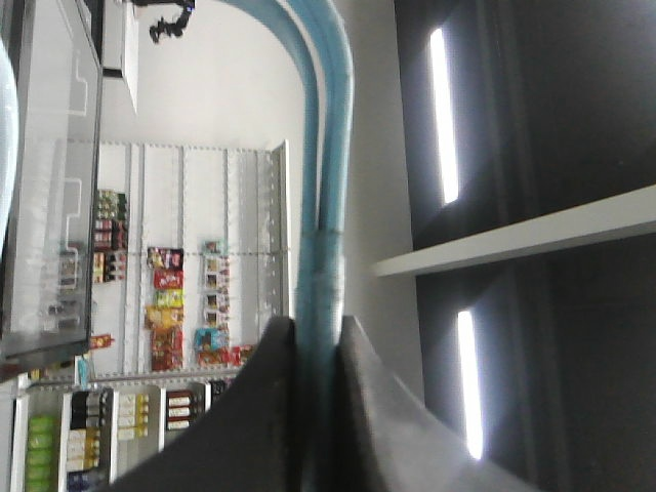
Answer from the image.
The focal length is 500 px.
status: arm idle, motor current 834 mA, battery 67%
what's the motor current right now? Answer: 834 mA
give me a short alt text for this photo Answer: a sideways view of a shop with stocked shelves, seen past a blue tube-like object.
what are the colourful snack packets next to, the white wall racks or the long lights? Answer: the colourful packets are next to the white wall racks.
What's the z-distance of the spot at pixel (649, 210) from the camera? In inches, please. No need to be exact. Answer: 77
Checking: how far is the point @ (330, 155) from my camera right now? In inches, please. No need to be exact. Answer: 5
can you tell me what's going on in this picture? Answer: it's a tilted view of what looks like a small store, with packaged goods on white shelving, bright strip lights on a dark ceiling and a blurry blue looped object up close.
